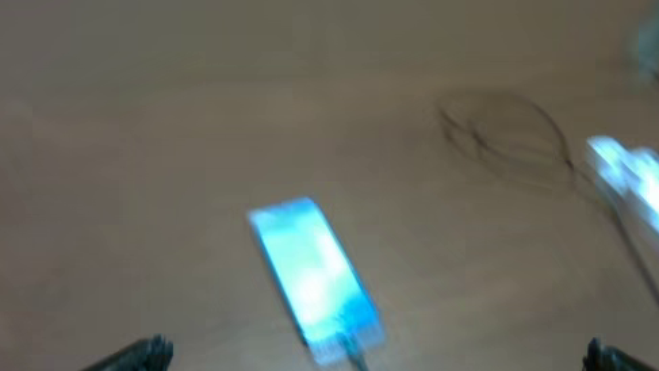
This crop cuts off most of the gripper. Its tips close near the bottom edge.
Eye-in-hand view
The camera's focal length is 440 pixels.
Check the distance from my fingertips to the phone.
32.7 cm.
